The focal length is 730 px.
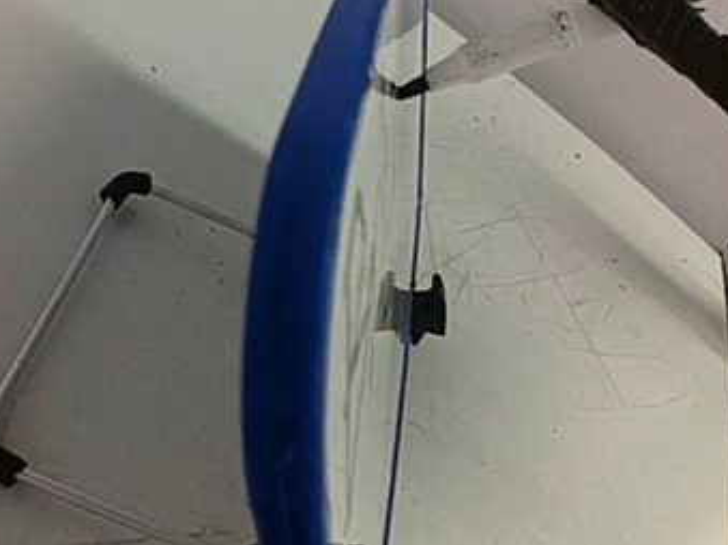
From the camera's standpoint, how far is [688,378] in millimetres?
514

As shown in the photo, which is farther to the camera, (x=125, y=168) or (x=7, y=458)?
(x=125, y=168)

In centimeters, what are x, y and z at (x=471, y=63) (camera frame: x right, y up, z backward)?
(2.1, 4.0, -13.4)

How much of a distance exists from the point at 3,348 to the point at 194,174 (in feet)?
0.495

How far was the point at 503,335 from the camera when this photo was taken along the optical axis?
1.377 feet

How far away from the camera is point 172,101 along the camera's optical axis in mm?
395

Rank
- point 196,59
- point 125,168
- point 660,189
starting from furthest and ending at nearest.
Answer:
point 660,189
point 196,59
point 125,168

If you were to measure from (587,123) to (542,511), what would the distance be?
0.514 m

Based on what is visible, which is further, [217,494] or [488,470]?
[488,470]

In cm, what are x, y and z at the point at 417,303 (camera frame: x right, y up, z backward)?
(2.8, -1.6, -38.3)

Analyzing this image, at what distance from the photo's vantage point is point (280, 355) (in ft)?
0.185

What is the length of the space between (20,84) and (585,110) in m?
0.585

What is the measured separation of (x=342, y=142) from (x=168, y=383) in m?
0.237

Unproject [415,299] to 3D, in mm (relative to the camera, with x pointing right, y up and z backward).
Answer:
(27, -14, -386)

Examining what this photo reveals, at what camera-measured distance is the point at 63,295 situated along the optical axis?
275mm

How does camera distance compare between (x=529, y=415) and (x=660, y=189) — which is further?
(x=660, y=189)

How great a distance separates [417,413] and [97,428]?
0.153 meters

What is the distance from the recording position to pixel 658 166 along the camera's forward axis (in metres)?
0.739

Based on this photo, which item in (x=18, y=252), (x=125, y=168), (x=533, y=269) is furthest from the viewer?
(x=533, y=269)

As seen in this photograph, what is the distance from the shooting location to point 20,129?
1.043 feet

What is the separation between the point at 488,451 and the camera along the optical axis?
351 millimetres

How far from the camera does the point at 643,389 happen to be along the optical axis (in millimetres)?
465

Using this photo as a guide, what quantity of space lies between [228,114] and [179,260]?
0.129 m
